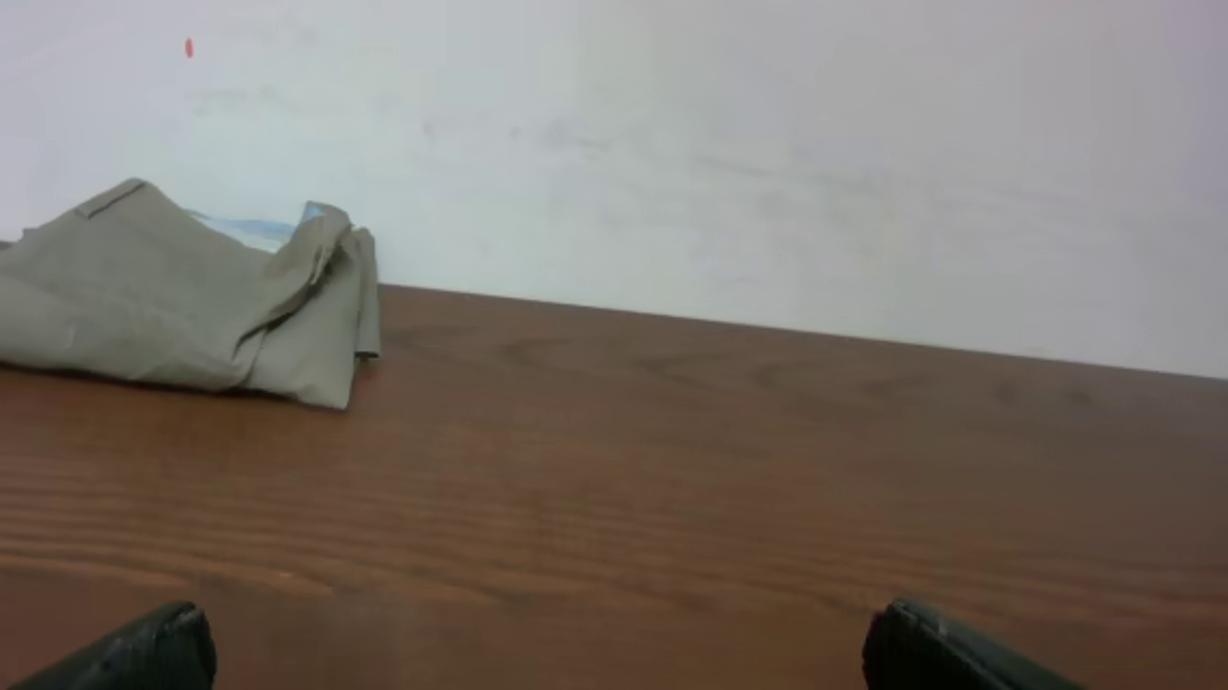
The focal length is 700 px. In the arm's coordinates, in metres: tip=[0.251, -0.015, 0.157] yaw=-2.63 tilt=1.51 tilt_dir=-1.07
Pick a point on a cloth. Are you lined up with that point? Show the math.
Cloth: at (123, 294)
Where the gripper would land if it went straight down: below the picture
Offset right in the picture ≈ -0.231 m
Offset up in the picture ≈ 0.320 m
Picture right, in the arm's axes = (cos(yaw), sin(yaw)) = (cos(-2.63), sin(-2.63)) = (-0.872, -0.490)
Picture up, in the arm's axes = (-sin(yaw), cos(yaw)) = (0.490, -0.872)
Move = offset right × picture right + offset up × picture up = -0.231 × (-0.872, -0.490) + 0.320 × (0.490, -0.872) = (0.358, -0.166) m
Goal = tip + move = (0.251, -0.015) + (0.358, -0.166) = (0.609, -0.181) m
Length of the move = √(0.358² + (-0.166)²) = 0.395 m
Lined up (within 0.02 m)? 0.395 ≥ 0.02, so no
